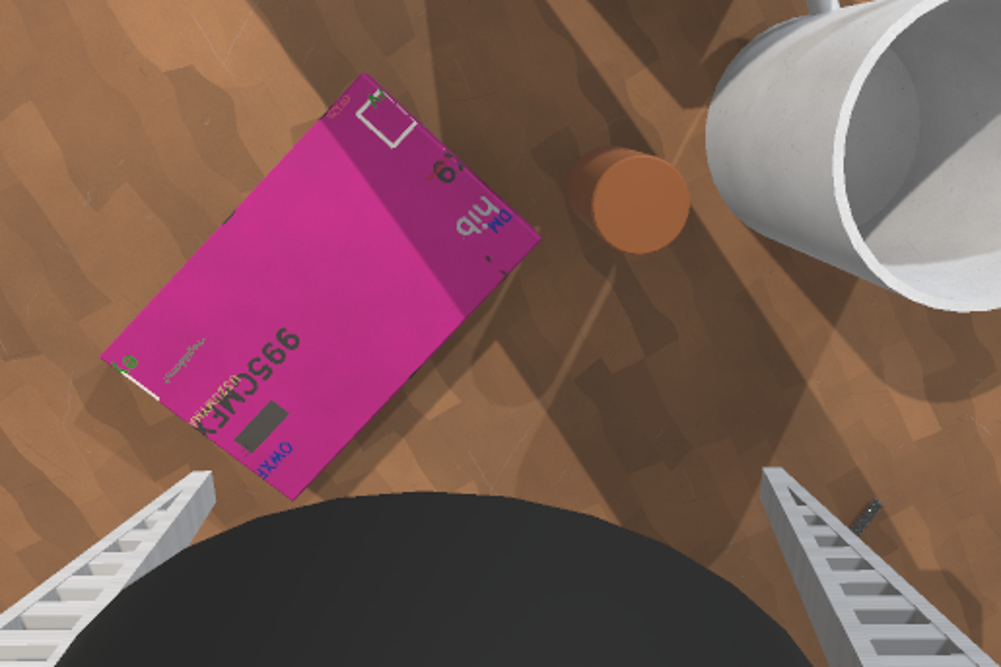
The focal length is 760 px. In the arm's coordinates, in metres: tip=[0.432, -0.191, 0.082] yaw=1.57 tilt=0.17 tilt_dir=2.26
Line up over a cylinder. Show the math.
Cylinder: at (628, 199)
Where the gripper would land: (464, 292)
Offset right in the picture ≈ 0.052 m
Offset up in the picture ≈ 0.035 m
Picture right, in the arm's axes = (cos(yaw), sin(yaw)) = (cos(1.57), sin(1.57)) = (0.001, 1.000)
Picture up, in the arm's axes = (-sin(yaw), cos(yaw)) = (-1.000, 0.001)
Move = offset right × picture right + offset up × picture up = 0.052 × (0.001, 1.000) + 0.035 × (-1.000, 0.001) = (-0.035, 0.052) m
Target = tip + move = (0.432, -0.191) + (-0.035, 0.052) = (0.397, -0.139) m
Distance to move = √((-0.035)² + 0.052²) = 0.063 m
Lined up before moving (within 0.02 m)? 0.063 ≥ 0.02, so no
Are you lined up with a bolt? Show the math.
Bolt: at (865, 518)
Where the gripper would land: (464, 292)
Offset right in the picture ≈ 0.170 m
Offset up in the picture ≈ -0.111 m
Picture right, in the arm's axes = (cos(yaw), sin(yaw)) = (cos(1.57), sin(1.57)) = (0.001, 1.000)
Picture up, in the arm's axes = (-sin(yaw), cos(yaw)) = (-1.000, 0.001)
Move = offset right × picture right + offset up × picture up = 0.170 × (0.001, 1.000) + (-0.111) × (-1.000, 0.001) = (0.111, 0.170) m
Target = tip + move = (0.432, -0.191) + (0.111, 0.170) = (0.543, -0.021) m
Distance to move = √(0.111² + 0.170²) = 0.203 m
Lined up (within 0.02 m)? 0.203 ≥ 0.02, so no
